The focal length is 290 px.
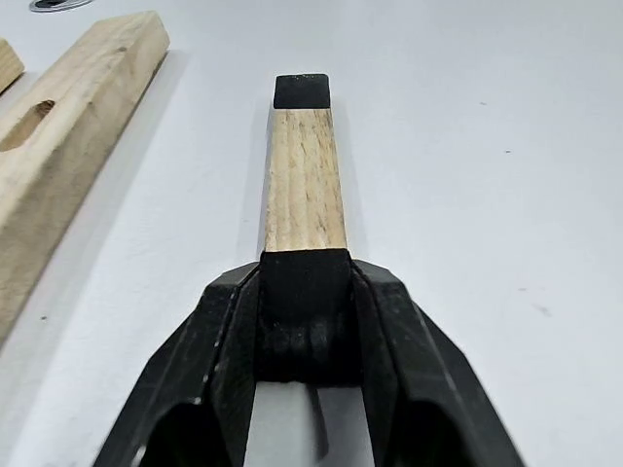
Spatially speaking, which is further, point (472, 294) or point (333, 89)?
point (333, 89)

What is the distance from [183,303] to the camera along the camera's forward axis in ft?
0.297

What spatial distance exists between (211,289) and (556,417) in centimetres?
9.3

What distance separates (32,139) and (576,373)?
188 millimetres

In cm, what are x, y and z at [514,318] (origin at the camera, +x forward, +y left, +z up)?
(8.8, -6.1, -2.0)

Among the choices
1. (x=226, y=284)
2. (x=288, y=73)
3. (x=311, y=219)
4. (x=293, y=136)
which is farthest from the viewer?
(x=288, y=73)

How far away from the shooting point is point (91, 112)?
0.119 m

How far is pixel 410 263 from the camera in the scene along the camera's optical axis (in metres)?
0.096

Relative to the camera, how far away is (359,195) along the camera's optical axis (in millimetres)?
113

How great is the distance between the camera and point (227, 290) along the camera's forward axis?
0.074 metres

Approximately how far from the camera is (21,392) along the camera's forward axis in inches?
3.01

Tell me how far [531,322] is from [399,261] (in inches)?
1.64

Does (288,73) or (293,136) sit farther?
(288,73)

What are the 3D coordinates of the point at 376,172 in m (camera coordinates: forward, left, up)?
(0.119, -0.027, 0.032)

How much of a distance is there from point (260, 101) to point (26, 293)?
12.1 centimetres

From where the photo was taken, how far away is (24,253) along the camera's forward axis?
3.66 inches

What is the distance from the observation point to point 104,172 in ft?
0.403

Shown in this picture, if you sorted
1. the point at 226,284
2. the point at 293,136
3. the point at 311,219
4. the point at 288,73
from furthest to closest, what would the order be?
the point at 288,73 > the point at 293,136 > the point at 311,219 > the point at 226,284

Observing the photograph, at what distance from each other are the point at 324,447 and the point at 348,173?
92mm

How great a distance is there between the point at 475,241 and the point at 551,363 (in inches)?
1.63

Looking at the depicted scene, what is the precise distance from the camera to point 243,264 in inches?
3.81

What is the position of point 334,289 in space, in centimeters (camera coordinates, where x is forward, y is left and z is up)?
(8.9, -0.8, -1.1)
